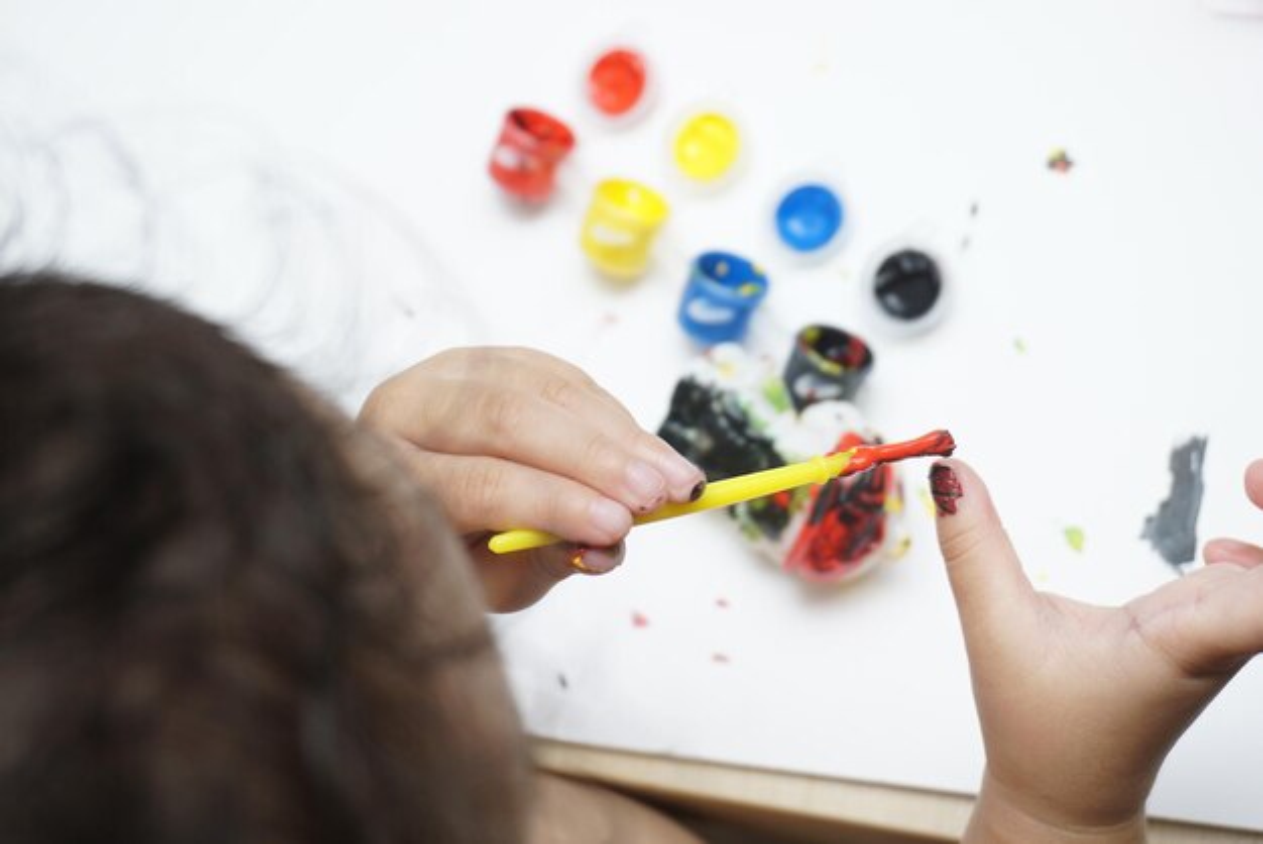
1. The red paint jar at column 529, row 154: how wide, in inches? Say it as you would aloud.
one inch
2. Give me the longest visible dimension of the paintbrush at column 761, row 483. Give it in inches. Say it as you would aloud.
five inches
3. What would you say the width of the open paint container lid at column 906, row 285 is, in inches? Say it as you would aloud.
one inch
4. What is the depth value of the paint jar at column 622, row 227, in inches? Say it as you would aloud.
twenty-one inches
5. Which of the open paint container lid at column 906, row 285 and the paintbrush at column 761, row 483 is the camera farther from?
the open paint container lid
